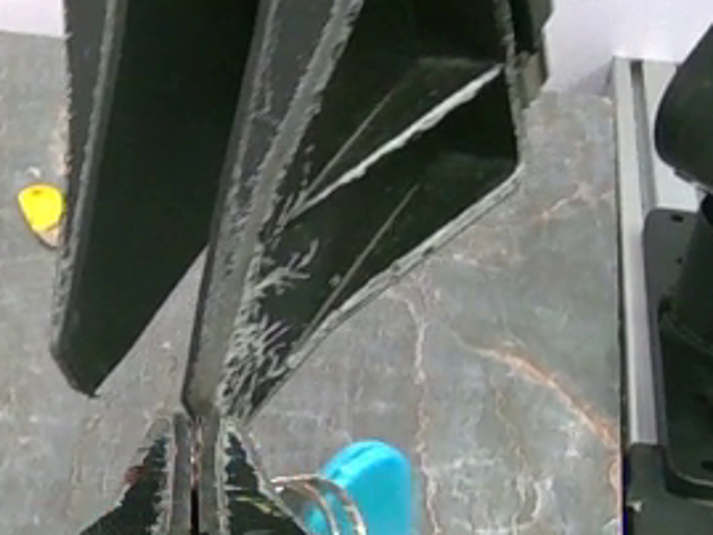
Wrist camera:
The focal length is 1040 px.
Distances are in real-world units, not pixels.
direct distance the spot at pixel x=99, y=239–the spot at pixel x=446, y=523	24.5 centimeters
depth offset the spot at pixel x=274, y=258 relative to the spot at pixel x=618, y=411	-28.3 centimeters
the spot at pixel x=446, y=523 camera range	39.1 centimeters
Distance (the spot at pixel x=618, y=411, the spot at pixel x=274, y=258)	31.5 centimeters
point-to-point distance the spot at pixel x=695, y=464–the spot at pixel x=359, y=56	28.8 centimeters
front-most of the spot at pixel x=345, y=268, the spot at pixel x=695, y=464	The spot at pixel x=345, y=268
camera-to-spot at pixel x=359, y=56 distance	17.9 centimeters
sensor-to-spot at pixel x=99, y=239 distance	18.1 centimeters
